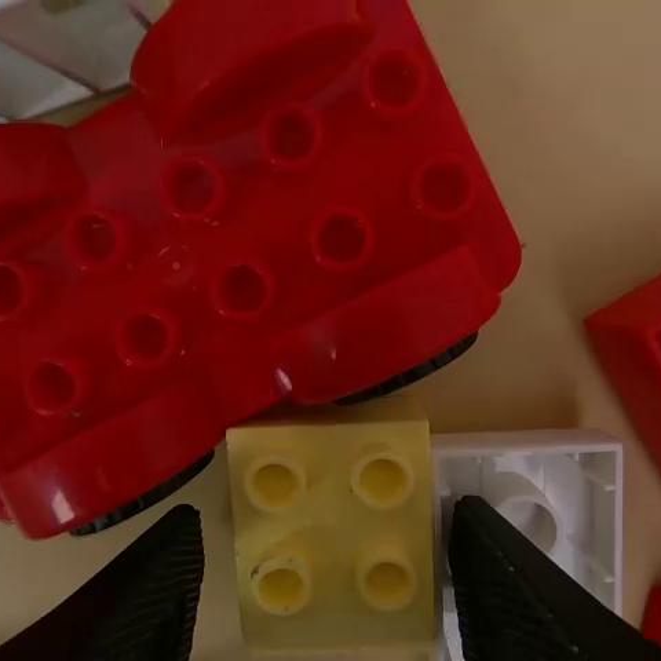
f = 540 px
<question>Going by the picture from the wrist, should the gripper shift up or shift down to point at the pale yellow block near (335, 529)?</question>
<answer>up</answer>
<question>On which side, left or right, of the fingers is the white block near (602, 529)?</question>
<answer>right</answer>
<question>Estimate depth: the pale yellow block near (335, 529). A rough figure will do. Write numbers in words.</question>
<answer>eight centimetres</answer>
